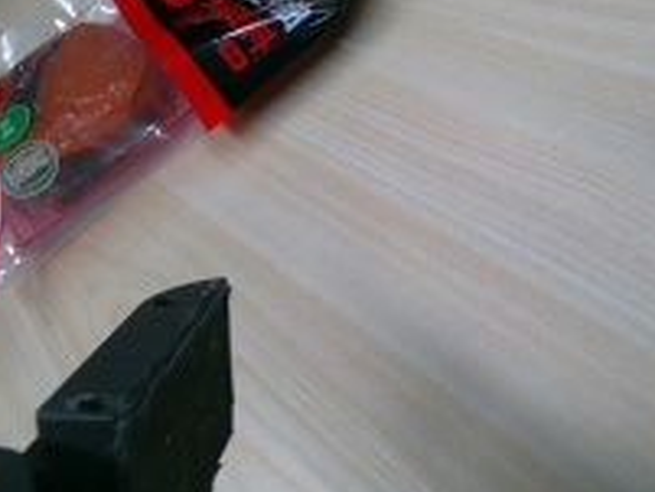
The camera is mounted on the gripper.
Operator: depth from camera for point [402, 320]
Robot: ~152mm
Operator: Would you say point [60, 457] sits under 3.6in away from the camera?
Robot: Yes
